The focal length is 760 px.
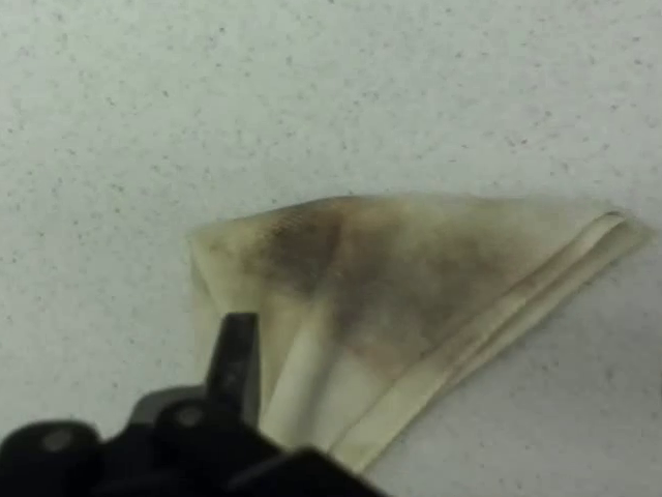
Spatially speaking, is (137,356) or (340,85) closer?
(340,85)

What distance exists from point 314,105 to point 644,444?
236 millimetres

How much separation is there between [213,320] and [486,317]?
0.425 ft

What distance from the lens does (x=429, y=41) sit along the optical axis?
0.319m

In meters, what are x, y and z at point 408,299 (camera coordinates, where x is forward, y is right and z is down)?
(0.355, 0.036, 0.024)

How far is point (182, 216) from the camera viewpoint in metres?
0.347

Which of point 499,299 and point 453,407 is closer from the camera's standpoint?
point 499,299

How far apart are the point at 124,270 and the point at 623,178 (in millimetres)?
231

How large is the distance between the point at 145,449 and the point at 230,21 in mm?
241

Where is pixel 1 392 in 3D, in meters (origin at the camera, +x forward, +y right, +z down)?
(0.377, -0.165, 0.072)

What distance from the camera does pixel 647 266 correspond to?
352mm

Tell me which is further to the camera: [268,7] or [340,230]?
[340,230]

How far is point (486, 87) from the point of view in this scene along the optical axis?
1.067 ft

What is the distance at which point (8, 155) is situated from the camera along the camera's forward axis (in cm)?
33.8

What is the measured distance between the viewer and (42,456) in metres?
0.103

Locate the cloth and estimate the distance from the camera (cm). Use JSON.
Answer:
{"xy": [415, 280], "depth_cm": 35.2}

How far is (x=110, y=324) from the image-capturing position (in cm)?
36.5

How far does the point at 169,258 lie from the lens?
35.3 cm
